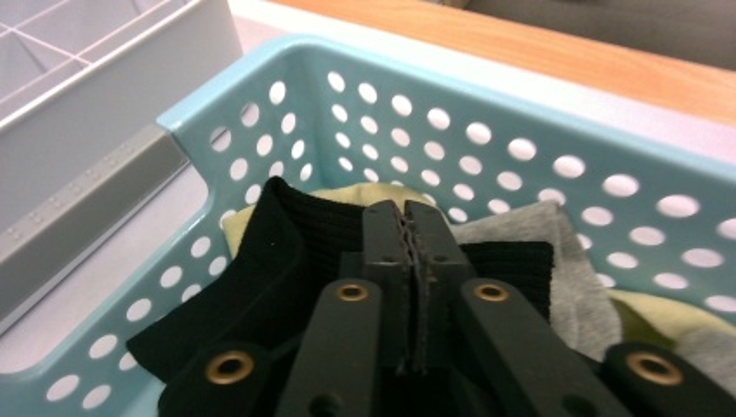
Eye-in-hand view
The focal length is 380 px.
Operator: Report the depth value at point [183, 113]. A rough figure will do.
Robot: It's 12cm away.
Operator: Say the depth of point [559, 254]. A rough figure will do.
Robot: It's roughly 13cm from the lens.
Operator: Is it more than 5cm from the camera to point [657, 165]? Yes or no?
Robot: Yes
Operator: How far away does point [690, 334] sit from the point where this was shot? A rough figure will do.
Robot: Around 12cm.
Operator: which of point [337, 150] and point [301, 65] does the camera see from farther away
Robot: It's point [337, 150].
